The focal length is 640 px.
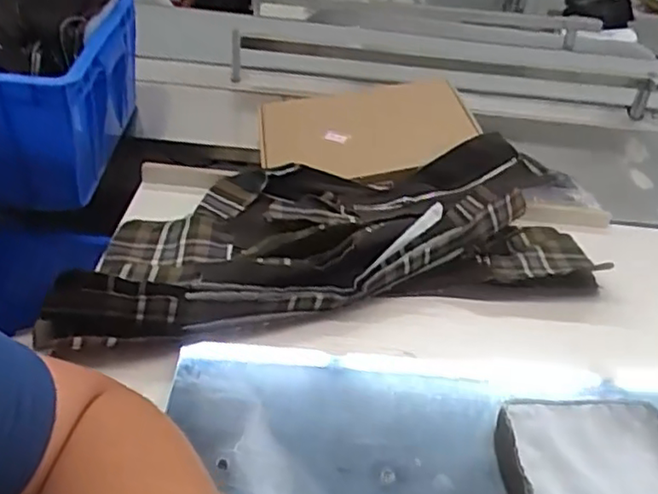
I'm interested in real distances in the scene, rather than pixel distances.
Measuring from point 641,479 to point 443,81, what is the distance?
81.7 cm

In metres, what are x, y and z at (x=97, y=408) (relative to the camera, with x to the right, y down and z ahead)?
(-0.143, 0.100, 0.400)

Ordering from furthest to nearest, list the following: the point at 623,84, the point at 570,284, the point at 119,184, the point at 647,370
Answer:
the point at 623,84 > the point at 119,184 > the point at 570,284 > the point at 647,370

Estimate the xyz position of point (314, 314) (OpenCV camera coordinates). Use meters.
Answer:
(-0.015, 0.066, 0.629)

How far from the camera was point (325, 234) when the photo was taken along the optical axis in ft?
2.270

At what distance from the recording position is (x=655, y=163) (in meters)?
1.271

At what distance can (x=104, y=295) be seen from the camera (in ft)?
1.800

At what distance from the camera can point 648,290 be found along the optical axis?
2.418ft

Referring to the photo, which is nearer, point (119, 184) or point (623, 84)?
point (119, 184)

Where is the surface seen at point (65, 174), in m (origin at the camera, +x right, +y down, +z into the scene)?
(-0.345, -0.095, 0.844)

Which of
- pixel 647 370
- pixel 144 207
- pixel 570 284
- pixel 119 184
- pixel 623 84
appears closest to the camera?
pixel 647 370

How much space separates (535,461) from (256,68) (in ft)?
3.027

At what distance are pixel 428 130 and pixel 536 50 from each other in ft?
2.481

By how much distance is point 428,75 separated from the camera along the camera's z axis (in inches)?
45.79

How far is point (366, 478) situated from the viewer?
1.543ft

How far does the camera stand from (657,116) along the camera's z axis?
1.268m

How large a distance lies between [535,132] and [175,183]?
0.746 m

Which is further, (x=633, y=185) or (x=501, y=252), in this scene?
(x=633, y=185)

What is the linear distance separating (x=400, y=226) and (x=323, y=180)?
0.515ft

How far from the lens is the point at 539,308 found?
690mm

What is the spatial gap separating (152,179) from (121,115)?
27.1cm

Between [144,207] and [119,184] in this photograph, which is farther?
[119,184]

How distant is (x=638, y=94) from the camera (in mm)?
1237
